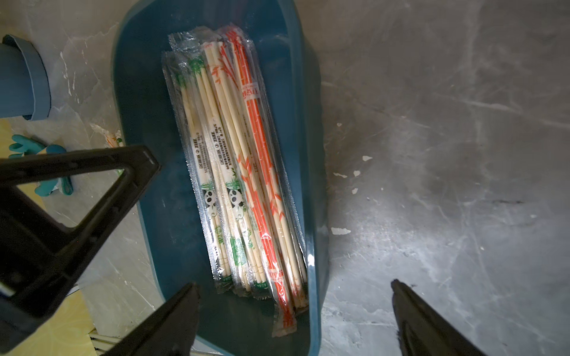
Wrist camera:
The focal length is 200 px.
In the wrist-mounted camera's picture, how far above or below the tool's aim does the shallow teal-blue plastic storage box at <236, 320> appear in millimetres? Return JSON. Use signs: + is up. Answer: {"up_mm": -104}
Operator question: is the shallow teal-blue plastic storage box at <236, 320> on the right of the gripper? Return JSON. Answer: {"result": false}
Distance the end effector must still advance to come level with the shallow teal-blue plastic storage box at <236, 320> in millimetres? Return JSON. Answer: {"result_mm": 47}
